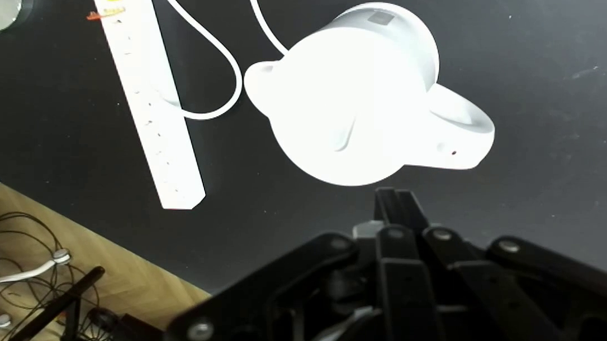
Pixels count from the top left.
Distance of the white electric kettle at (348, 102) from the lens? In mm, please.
300 millimeters.
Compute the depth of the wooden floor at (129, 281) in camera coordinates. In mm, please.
1978 millimeters.
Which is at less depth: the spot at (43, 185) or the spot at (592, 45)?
The spot at (592, 45).
